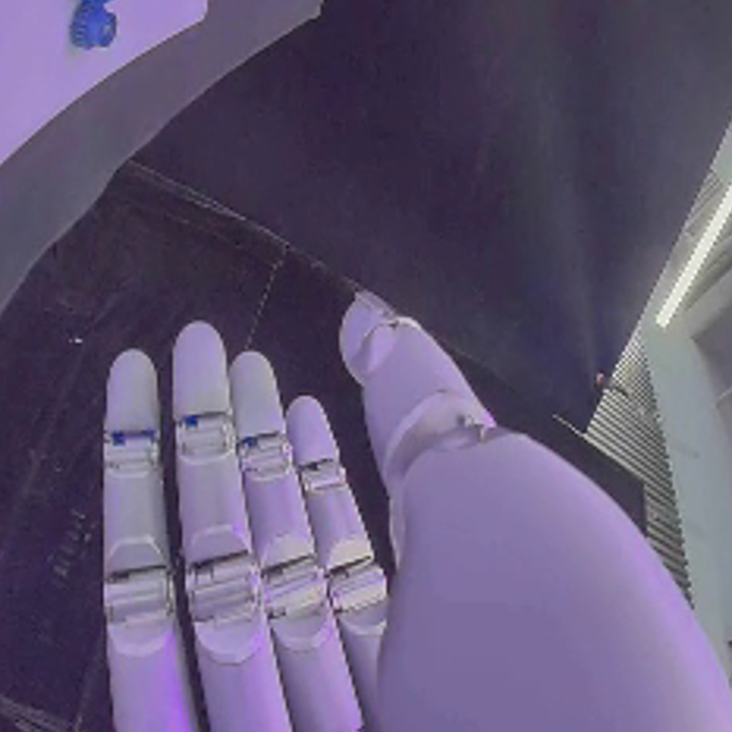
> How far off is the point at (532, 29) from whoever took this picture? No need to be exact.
The depth is 857 mm.
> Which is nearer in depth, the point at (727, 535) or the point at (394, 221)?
The point at (394, 221) is in front.
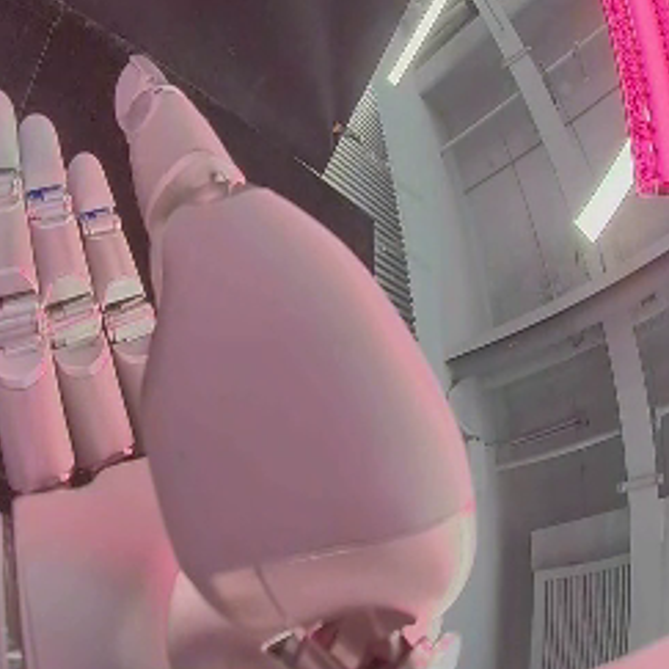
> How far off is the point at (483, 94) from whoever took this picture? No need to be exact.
The depth is 2743 mm.
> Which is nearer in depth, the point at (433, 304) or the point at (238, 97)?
The point at (238, 97) is in front.
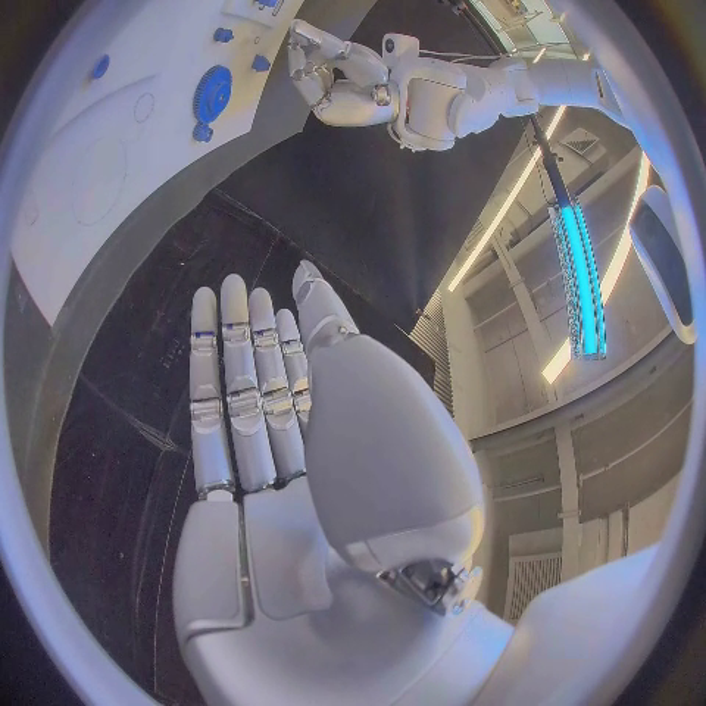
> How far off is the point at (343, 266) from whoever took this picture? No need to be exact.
The depth is 1024 mm.
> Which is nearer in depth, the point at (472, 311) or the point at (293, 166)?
The point at (293, 166) is in front.
